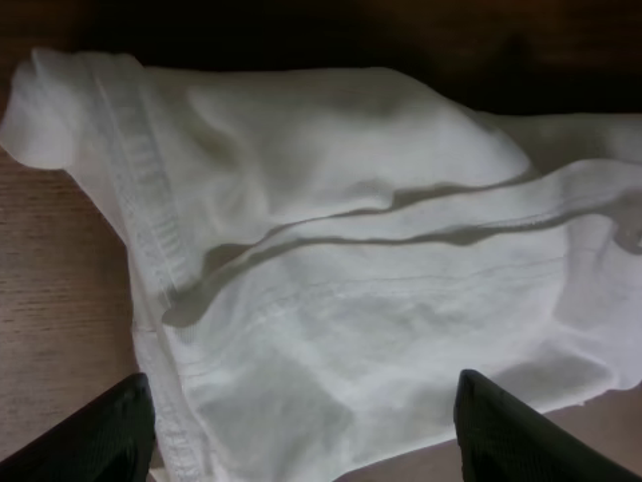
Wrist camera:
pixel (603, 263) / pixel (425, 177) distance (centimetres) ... 8.6
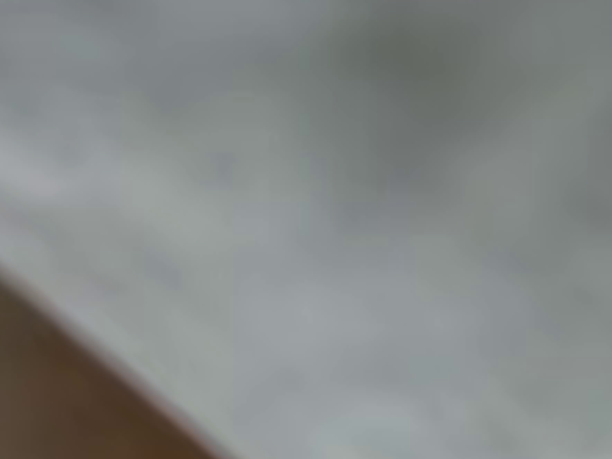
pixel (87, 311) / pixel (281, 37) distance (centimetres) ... 5.3
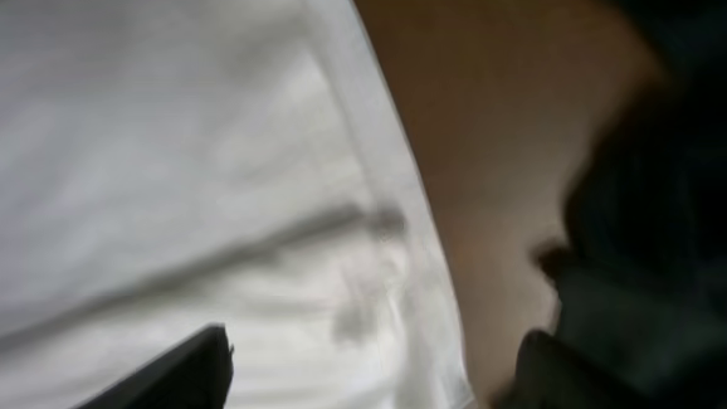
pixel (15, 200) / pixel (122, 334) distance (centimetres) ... 9.0
